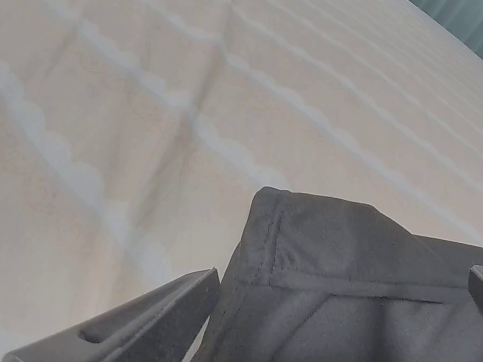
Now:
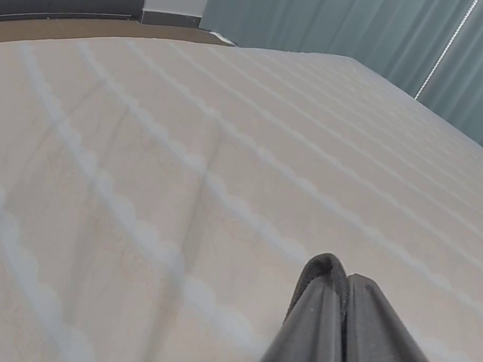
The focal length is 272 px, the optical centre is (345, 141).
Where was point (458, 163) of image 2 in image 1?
[437, 45]
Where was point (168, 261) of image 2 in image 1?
[214, 44]
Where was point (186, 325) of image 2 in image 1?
[231, 75]
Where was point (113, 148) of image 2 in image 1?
out of view
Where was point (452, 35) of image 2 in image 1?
out of view
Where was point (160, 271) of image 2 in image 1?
[210, 48]
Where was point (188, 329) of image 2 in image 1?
[233, 78]
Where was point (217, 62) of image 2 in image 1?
out of view
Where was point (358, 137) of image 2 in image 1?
[347, 7]
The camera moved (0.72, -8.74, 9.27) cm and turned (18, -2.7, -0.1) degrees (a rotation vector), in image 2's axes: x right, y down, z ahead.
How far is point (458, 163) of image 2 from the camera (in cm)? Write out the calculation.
Same point in image 1: (437, 45)
Lens distortion: too large to triangulate
Depth ≈ 64.1 cm
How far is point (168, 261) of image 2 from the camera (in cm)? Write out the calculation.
Same point in image 1: (214, 44)
Lens distortion: too large to triangulate
Depth ≈ 14.3 cm
